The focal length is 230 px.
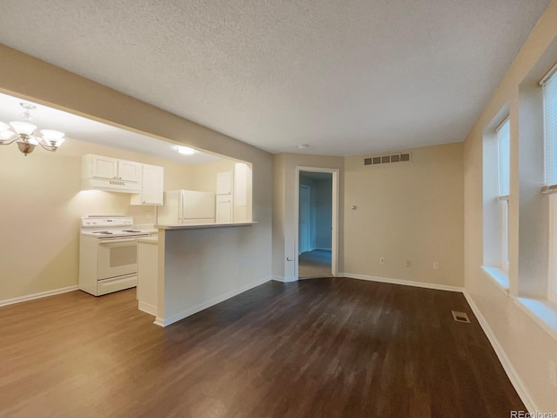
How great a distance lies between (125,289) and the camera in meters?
3.85

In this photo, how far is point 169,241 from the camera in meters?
2.68

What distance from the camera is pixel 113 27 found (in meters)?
1.42

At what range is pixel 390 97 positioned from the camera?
2211 millimetres

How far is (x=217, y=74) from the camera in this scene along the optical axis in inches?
74.4

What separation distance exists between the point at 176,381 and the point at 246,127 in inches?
110

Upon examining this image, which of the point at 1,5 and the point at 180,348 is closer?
the point at 1,5

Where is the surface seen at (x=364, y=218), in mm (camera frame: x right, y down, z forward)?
(1689, 186, 4419)

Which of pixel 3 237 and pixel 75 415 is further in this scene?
pixel 3 237

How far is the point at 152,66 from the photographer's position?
5.95 feet

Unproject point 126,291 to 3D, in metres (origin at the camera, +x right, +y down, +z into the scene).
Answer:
(-2.48, 1.36, 3.75)

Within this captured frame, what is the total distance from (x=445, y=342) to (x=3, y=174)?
583 cm

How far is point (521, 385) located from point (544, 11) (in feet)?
7.77

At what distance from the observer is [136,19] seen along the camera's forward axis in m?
1.36

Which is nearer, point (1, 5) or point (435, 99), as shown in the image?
point (1, 5)

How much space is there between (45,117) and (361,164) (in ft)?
15.8

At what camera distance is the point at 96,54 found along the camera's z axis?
5.50 ft

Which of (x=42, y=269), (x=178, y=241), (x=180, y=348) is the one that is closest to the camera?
(x=180, y=348)

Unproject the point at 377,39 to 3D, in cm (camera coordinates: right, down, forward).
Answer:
(64, -110, 147)

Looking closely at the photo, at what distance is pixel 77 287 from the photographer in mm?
3855

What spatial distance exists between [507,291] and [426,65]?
74.5 inches

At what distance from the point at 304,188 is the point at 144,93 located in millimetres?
5622

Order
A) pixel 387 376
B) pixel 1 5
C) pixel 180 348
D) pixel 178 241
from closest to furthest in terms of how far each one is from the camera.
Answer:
pixel 1 5, pixel 387 376, pixel 180 348, pixel 178 241
